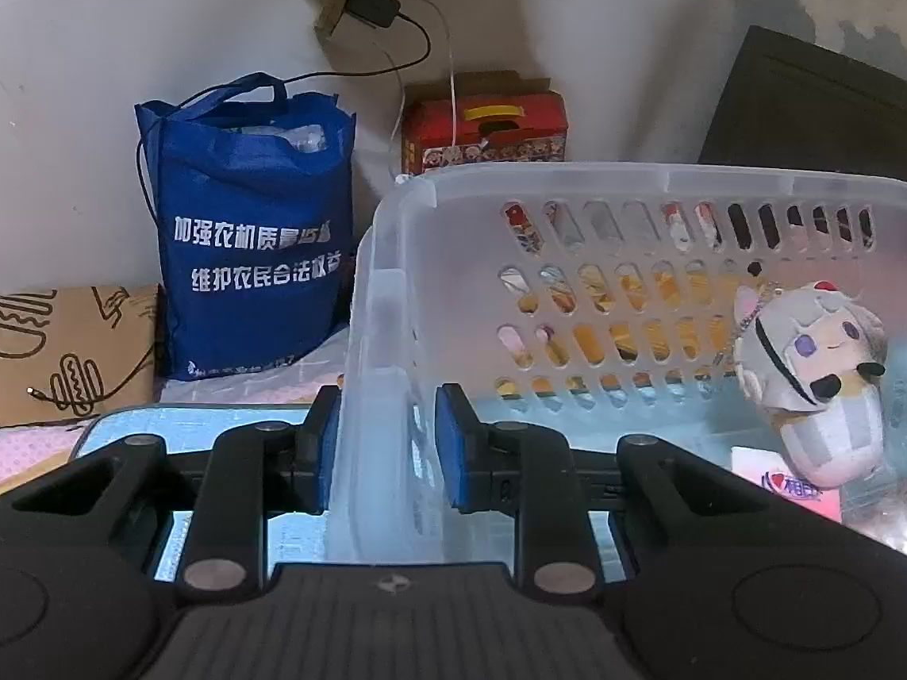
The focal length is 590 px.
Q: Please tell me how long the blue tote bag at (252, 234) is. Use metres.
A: It's 0.383 metres long.
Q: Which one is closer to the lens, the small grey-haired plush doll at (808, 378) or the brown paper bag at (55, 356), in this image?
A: Pretty sure it's the small grey-haired plush doll.
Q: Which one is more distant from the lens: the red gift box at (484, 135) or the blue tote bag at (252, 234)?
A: Farther: the red gift box
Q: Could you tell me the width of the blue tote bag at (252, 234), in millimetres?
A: Approximately 246 millimetres.
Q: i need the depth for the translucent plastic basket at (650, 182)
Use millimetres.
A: Close to 217 millimetres.
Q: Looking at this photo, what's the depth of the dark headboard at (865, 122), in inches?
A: I'd estimate 29.9 inches.
